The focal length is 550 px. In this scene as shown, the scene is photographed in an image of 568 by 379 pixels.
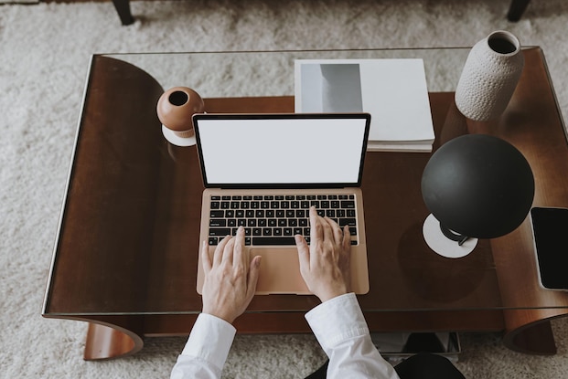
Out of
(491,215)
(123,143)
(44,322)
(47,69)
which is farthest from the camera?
(47,69)

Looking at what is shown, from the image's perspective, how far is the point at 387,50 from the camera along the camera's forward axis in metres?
1.26

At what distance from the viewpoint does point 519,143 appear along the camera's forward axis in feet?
3.74

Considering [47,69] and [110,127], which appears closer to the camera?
[110,127]

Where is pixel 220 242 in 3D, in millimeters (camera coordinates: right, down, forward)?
(-117, 98, 1007)

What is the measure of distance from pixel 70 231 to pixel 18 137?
2.54 ft

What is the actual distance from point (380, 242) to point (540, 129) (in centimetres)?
43

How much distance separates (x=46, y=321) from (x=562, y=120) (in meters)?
1.34

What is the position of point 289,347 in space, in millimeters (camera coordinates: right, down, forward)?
(14, 401, 1381)

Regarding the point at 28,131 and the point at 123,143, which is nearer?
the point at 123,143

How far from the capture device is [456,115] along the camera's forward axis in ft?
3.95

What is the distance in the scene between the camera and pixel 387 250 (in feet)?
3.45

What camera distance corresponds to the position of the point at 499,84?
107cm

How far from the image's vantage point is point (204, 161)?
103 centimetres

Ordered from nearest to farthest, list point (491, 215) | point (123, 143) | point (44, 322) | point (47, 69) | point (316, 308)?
point (491, 215) < point (316, 308) < point (123, 143) < point (44, 322) < point (47, 69)

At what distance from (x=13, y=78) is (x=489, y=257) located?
5.02 ft

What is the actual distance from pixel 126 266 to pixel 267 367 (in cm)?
51

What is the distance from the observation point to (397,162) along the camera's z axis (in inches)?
45.2

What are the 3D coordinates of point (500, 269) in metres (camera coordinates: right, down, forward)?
(0.41, 0.15, 1.02)

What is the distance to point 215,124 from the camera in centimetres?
97

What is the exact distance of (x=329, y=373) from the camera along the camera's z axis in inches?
35.9

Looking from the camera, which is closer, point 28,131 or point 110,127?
point 110,127

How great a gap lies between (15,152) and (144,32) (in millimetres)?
569
